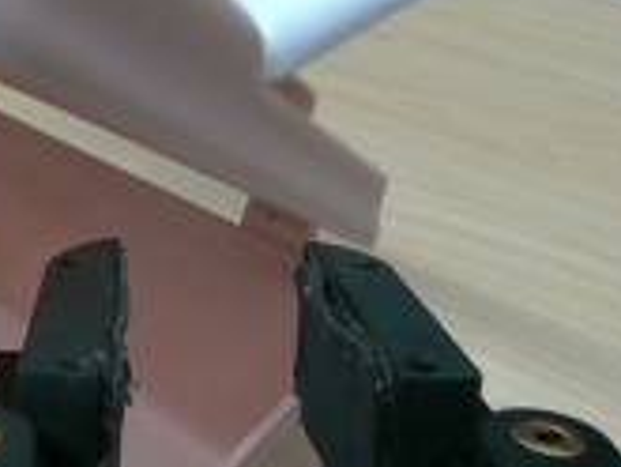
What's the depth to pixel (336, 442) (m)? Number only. 0.087
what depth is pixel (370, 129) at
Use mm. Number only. 460
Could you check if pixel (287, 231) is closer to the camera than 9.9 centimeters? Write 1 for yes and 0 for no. 0
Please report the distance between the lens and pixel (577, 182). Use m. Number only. 0.426
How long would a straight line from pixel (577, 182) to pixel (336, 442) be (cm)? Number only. 36.3
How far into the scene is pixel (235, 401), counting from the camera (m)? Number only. 0.279
